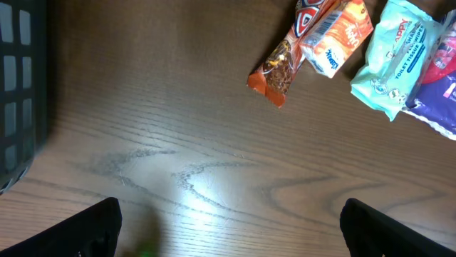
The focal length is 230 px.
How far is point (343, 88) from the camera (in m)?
0.296
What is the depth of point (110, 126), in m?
0.268
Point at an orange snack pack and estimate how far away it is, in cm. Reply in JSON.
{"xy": [338, 34], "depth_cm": 23.6}
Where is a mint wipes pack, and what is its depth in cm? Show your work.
Location: (407, 31)
Edges: (368, 46), (421, 71)
Size in pixels = sqrt((421 - 368)**2 + (71 - 46)**2) = 59 px
Real size ~ 6.3 cm
Depth = focal length * real size / size in pixels = 230 * 6.3 / 59 = 24.6 cm
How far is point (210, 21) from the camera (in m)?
0.255
